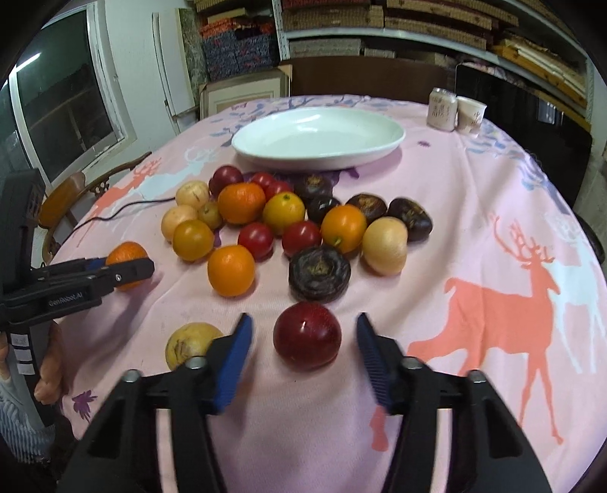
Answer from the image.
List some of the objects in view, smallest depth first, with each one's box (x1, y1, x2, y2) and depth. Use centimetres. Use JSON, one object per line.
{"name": "yellow potato", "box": [165, 322, 223, 371], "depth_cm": 11.1}
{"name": "red cherry tomato", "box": [273, 302, 341, 371], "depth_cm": 11.4}
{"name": "red cherry tomato", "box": [282, 221, 322, 258], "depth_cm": 17.5}
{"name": "red cherry tomato", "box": [237, 222, 274, 261], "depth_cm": 17.8}
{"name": "red cherry tomato", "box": [264, 181, 293, 201], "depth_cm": 21.9}
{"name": "red cherry tomato", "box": [250, 172, 275, 191], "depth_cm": 23.0}
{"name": "red cherry tomato", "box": [209, 165, 244, 197], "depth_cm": 23.3}
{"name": "white paper cup", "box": [456, 96, 487, 136], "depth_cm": 32.3}
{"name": "white oval plate", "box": [232, 107, 405, 171], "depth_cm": 34.0}
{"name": "white can", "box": [427, 88, 458, 132], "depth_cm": 34.3}
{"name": "picture frame", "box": [200, 65, 292, 119], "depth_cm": 114.7}

